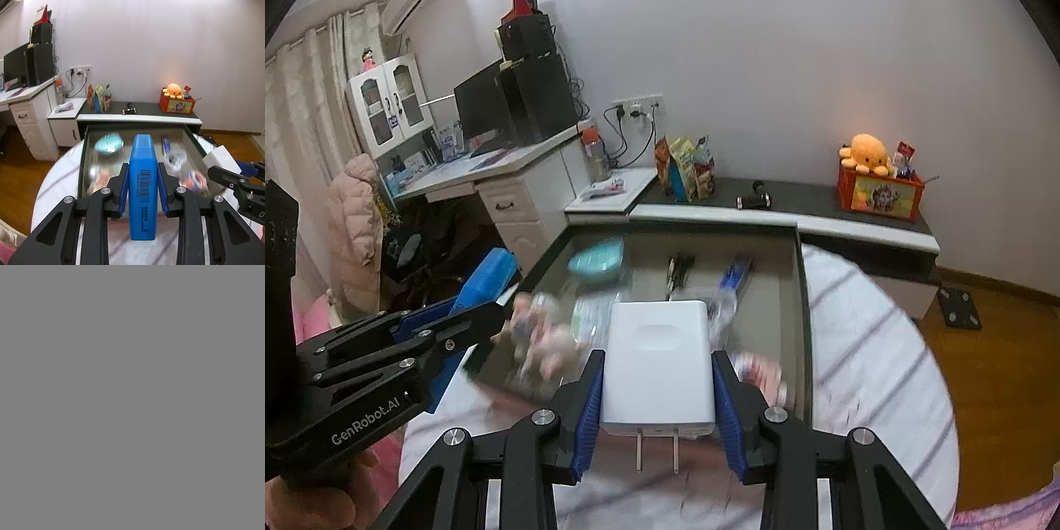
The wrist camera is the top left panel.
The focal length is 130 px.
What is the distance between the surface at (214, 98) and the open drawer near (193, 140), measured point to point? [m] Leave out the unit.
1.417

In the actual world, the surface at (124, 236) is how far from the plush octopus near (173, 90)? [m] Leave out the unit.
1.139

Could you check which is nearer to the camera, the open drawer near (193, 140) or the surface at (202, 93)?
open drawer near (193, 140)

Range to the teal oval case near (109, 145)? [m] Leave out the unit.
0.294

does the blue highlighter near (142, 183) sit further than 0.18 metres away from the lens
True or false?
False

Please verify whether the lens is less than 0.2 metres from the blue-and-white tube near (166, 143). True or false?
False

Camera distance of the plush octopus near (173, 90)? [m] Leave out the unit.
1.067

